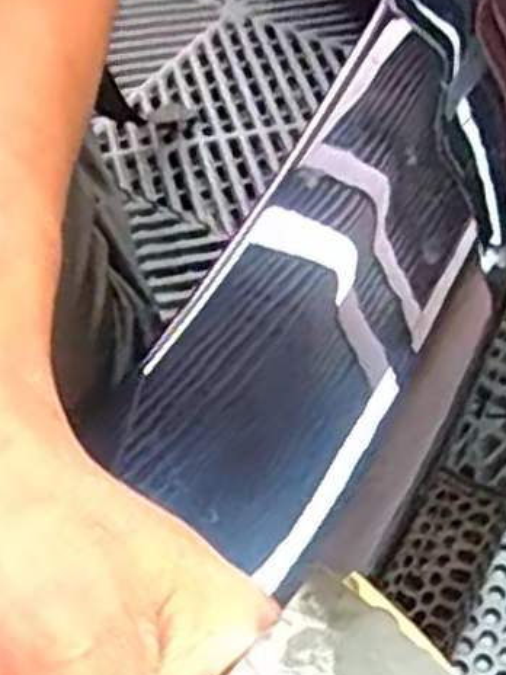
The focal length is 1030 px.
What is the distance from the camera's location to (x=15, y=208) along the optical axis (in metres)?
0.246

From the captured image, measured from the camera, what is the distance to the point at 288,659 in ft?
0.619

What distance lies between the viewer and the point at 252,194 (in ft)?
2.054

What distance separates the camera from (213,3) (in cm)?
75.9

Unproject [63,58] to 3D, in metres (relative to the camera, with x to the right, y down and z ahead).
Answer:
(-0.050, -0.075, 0.289)

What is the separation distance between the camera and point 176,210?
61.5cm

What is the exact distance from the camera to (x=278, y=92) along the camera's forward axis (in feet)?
2.249

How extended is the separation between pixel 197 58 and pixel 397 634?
0.585 metres

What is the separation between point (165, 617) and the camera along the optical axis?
0.607 feet

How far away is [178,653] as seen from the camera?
18.8cm

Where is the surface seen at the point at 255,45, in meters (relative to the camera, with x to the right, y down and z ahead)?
(0.003, -0.199, 0.722)

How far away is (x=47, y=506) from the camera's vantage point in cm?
18.6

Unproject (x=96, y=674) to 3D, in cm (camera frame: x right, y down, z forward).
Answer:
(-2.5, 5.4, 16.5)
